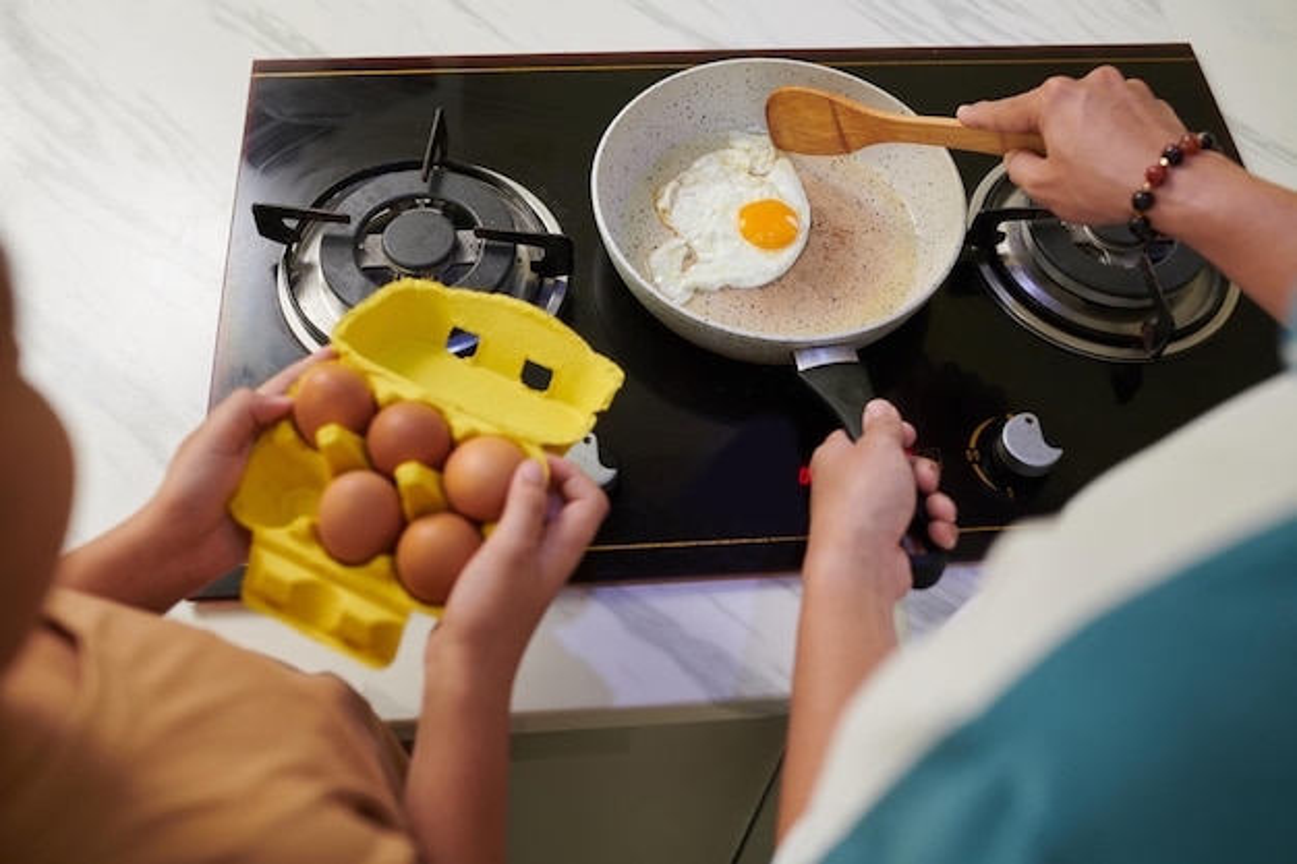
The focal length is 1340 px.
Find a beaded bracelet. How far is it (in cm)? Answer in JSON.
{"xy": [1161, 177], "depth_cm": 79.5}
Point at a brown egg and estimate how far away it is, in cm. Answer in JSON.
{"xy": [359, 516], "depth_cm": 66.6}
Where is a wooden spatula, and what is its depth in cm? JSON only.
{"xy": [871, 127], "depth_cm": 86.1}
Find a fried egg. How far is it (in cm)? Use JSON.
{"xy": [730, 220], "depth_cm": 89.9}
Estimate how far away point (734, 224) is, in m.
0.896
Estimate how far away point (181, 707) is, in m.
0.594
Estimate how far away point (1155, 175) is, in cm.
79.5
